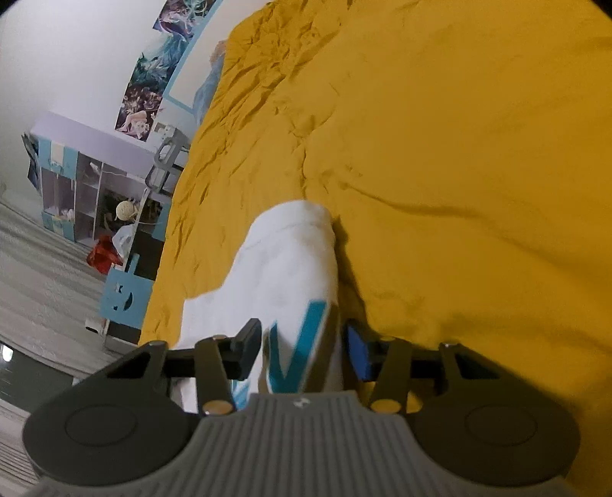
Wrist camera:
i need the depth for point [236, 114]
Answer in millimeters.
867 mm, roughly.

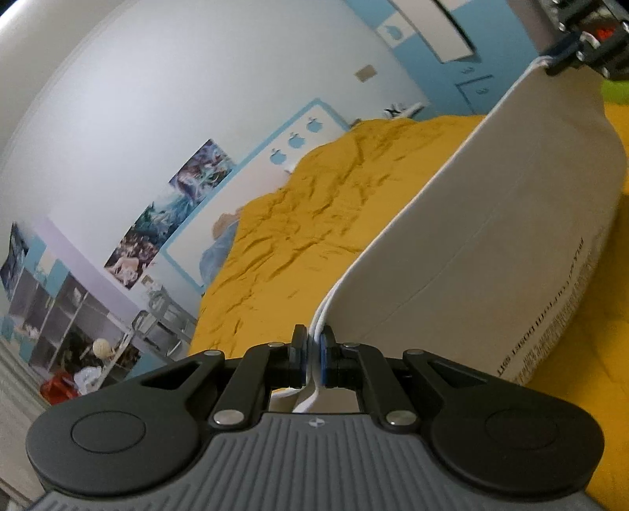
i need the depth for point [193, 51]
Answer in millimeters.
1560 mm, roughly.

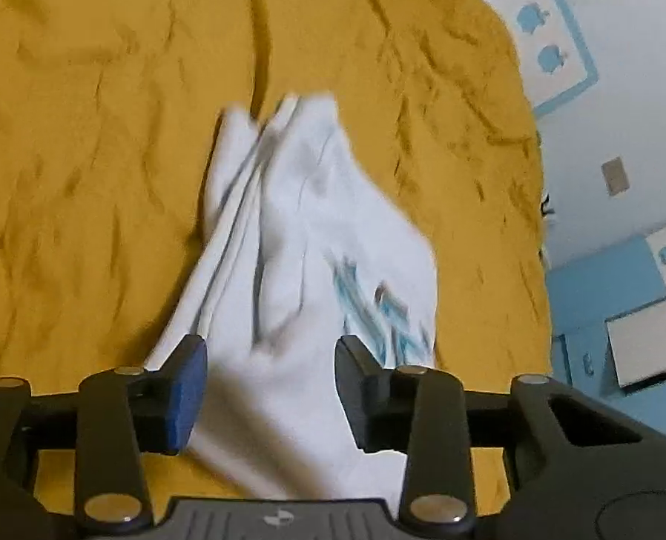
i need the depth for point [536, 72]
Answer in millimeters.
1829 mm, roughly.

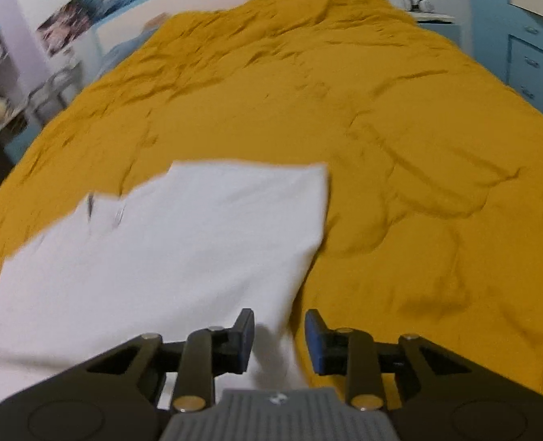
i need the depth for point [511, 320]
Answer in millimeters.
129 mm, roughly.

